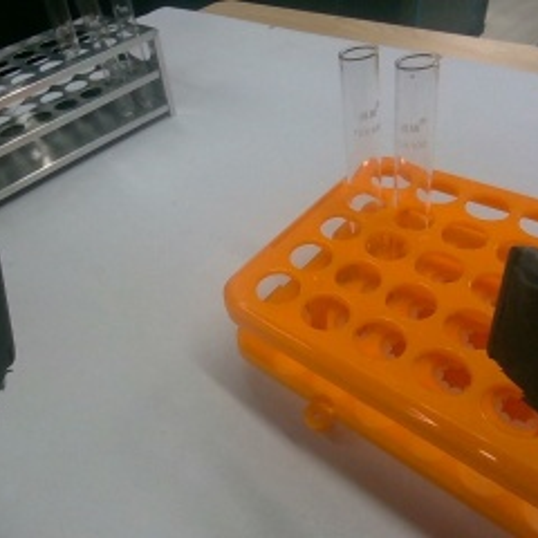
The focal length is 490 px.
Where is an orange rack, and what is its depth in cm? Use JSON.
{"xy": [362, 297], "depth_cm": 18.6}
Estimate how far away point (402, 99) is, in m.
0.18
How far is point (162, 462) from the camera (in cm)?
20.3
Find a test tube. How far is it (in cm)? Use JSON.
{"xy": [418, 66], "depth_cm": 17.3}
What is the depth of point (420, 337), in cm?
16.9
